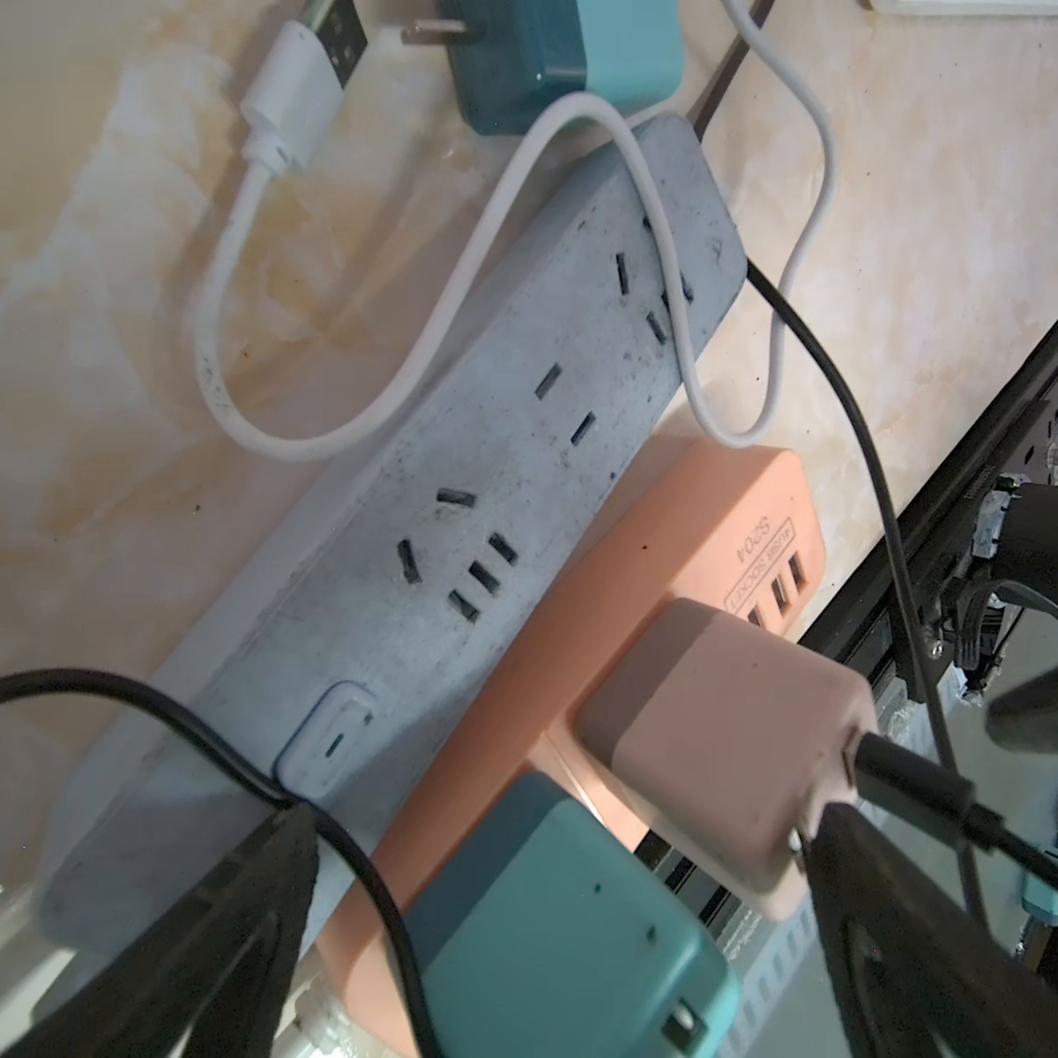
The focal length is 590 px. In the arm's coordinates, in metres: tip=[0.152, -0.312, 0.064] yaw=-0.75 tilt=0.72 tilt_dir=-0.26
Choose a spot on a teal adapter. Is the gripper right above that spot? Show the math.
Teal adapter: pixel (562, 925)
Where the gripper would land: (464, 768)
Gap right in the image ≈ -0.002 m
Gap up in the image ≈ -0.010 m
Image right, in the arm's axes = (cos(yaw), sin(yaw)) = (cos(-0.75), sin(-0.75)) = (0.732, -0.682)
Image up, in the arm's axes = (-sin(yaw), cos(yaw)) = (0.682, 0.732)
Move = gap right × image right + gap up × image up = -0.002 × (0.732, -0.682) + (-0.010) × (0.682, 0.732) = (-0.008, -0.006) m
Goal = tip + move = (0.152, -0.312) + (-0.008, -0.006) = (0.144, -0.318) m
Distance to move = √((-0.008)² + (-0.006)²) = 0.010 m
Lined up (within 0.02 m)? 0.010 < 0.02, so yes
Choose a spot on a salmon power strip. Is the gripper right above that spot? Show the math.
Salmon power strip: pixel (699, 532)
Where the gripper would land: (464, 768)
Gap right in the image ≈ 0.067 m
Gap up in the image ≈ 0.037 m
Image right, in the arm's axes = (cos(yaw), sin(yaw)) = (cos(-0.75), sin(-0.75)) = (0.732, -0.682)
Image up, in the arm's axes = (-sin(yaw), cos(yaw)) = (0.682, 0.732)
Move = gap right × image right + gap up × image up = 0.067 × (0.732, -0.682) + 0.037 × (0.682, 0.732) = (0.074, -0.019) m
Goal = tip + move = (0.152, -0.312) + (0.074, -0.019) = (0.226, -0.331) m
Distance to move = √(0.074² + (-0.019)²) = 0.076 m
Lined up (within 0.02 m)? 0.076 ≥ 0.02, so no
